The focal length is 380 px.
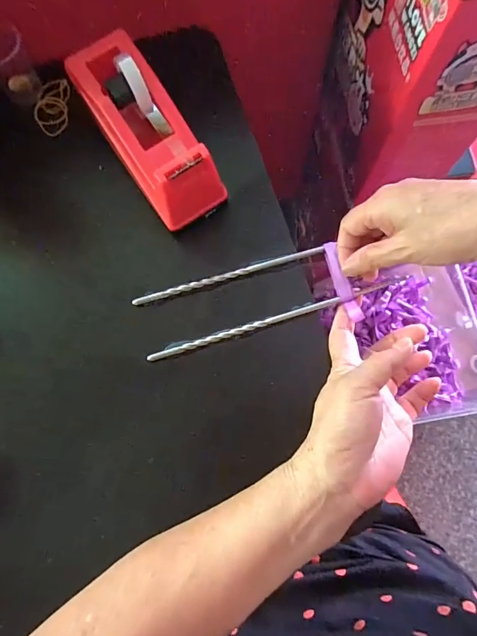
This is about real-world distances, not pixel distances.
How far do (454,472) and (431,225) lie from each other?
99.1cm

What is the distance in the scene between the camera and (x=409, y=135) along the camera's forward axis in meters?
0.38

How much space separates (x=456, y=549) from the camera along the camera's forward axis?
0.96 m

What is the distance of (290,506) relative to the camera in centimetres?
23.8

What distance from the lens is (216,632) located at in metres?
0.23

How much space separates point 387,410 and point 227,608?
6.45 inches

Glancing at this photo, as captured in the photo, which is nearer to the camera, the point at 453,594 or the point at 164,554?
the point at 164,554

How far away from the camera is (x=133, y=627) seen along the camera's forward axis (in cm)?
21.8

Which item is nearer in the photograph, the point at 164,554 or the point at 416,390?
the point at 164,554

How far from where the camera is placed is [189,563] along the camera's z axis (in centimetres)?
23.4

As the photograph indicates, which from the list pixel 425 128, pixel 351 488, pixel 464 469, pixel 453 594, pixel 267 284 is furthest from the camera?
pixel 464 469

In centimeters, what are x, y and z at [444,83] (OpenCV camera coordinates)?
(17.5, -19.9, 32.7)

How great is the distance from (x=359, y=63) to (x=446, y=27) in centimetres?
17.2

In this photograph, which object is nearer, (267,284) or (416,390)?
(416,390)

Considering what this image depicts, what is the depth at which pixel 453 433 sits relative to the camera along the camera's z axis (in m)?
1.02

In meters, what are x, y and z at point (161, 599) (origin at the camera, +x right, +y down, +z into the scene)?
(-0.045, 0.165, 0.226)

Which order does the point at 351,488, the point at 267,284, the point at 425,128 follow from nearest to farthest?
the point at 351,488, the point at 425,128, the point at 267,284

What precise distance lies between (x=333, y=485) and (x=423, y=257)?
0.16 m

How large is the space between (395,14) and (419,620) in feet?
1.59

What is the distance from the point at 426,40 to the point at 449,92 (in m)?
0.06

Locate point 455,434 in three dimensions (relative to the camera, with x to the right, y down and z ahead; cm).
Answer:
(57.6, 31.0, 102.1)

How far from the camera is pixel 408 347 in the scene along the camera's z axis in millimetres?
265

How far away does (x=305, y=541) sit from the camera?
0.24 meters
